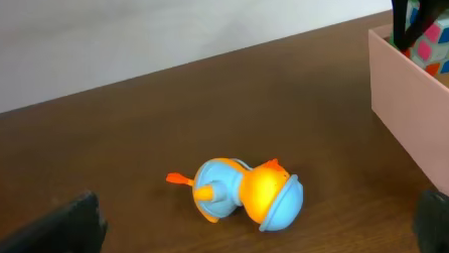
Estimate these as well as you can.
Compared with the fingertips, the blue-orange duck toy at (231, 185) sits off to the side by 26 millimeters to the left.
The distance between the camera and the multicoloured plastic puzzle cube at (445, 50) comes out to 286 millimeters.
To reach the multicoloured plastic puzzle cube at (445, 50), the hand has to go right.
